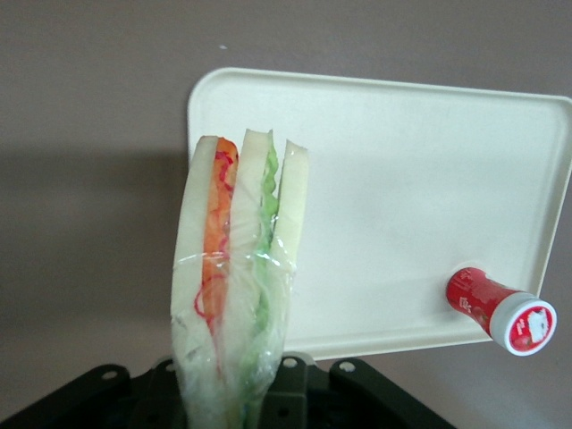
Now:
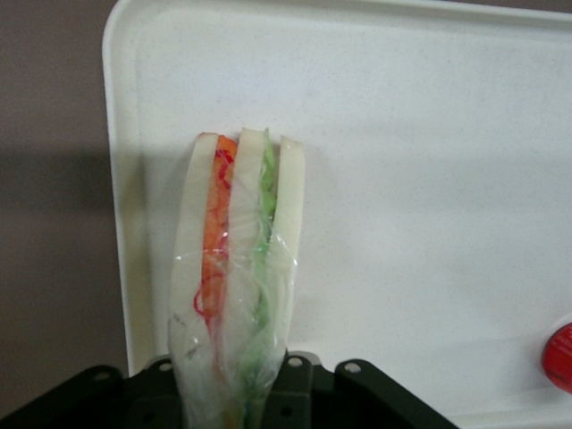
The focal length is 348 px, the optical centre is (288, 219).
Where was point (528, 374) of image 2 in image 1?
[438, 302]
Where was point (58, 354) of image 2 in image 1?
[149, 286]
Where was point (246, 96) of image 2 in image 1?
[265, 131]
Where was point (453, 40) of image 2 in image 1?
[385, 98]
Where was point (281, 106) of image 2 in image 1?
[286, 137]
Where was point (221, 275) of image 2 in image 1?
moved
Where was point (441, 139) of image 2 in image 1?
[379, 155]
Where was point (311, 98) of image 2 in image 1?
[303, 132]
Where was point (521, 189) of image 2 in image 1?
[428, 185]
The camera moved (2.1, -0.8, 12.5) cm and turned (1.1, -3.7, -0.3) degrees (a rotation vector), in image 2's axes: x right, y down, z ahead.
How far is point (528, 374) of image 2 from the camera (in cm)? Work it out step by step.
Match in image 1: (438, 302)
Lens distortion: small
Without the rotation = (438, 302) rotated by (-1.1, 3.7, 0.3) degrees = (466, 313)
Parallax in x = 466 − 528 = -62 px
Pixels from centre = 466 − 288 = 178 px
Depth = (focal length × move right − pixels from centre × move ahead) / parallax = (348 × 2.1 − 178 × 12.5) / (-62) = (730.8 − 2225) / (-62) = -1494.2 / (-62) = 24.1 cm
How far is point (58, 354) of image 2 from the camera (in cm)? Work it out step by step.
Match in image 1: (149, 286)
Lens distortion: small
Without the rotation = (149, 286) rotated by (-1.1, 3.7, 0.3) degrees = (174, 291)
Parallax in x = 174 − 58 = 116 px
Pixels from centre = 174 − 288 = -114 px
Depth = (focal length × move right − pixels from centre × move ahead) / parallax = (348 × 2.1 − (-114) × 12.5) / 116 = (730.8 − (-1425)) / 116 = 2155.8 / 116 = 18.6 cm
